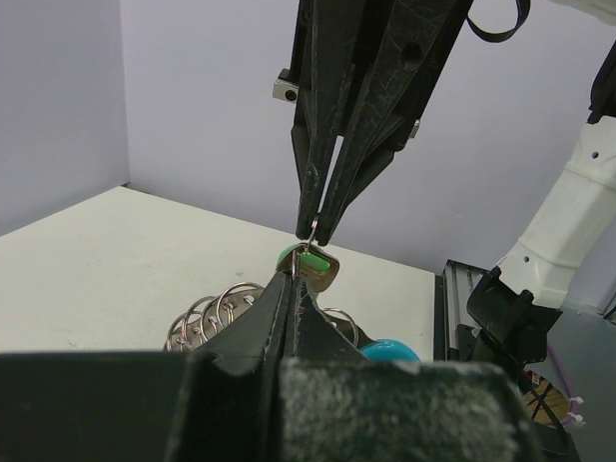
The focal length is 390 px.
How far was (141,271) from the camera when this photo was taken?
609mm

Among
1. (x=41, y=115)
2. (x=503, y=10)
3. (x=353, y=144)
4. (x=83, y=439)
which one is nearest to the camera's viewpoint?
(x=83, y=439)

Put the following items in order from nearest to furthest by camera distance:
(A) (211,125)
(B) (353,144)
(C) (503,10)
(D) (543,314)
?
(B) (353,144) → (D) (543,314) → (C) (503,10) → (A) (211,125)

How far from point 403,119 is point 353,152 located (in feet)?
0.164

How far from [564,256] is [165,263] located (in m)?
0.552

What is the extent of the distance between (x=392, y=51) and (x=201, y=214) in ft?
2.336

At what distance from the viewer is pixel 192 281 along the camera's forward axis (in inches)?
23.91

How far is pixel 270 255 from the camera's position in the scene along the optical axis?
0.711m

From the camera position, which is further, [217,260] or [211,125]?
[211,125]

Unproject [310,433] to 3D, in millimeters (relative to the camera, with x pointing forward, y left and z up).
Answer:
(30, 0, -15)

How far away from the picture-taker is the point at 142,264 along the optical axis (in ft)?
2.053

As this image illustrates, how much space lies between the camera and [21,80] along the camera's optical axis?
0.619m

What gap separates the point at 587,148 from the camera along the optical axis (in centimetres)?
38.8

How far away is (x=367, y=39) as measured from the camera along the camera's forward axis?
15.6 cm

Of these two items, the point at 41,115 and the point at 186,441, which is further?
the point at 41,115

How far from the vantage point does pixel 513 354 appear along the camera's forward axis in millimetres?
442

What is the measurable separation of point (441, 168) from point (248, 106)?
39.0cm

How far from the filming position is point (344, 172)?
0.517 ft

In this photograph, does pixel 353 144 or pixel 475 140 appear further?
pixel 475 140

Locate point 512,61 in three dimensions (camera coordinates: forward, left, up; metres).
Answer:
(0.625, -0.326, 0.269)

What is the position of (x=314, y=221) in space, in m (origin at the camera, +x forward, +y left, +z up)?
(0.164, -0.003, 0.004)

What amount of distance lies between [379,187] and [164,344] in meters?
0.482

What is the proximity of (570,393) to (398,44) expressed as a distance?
558 mm
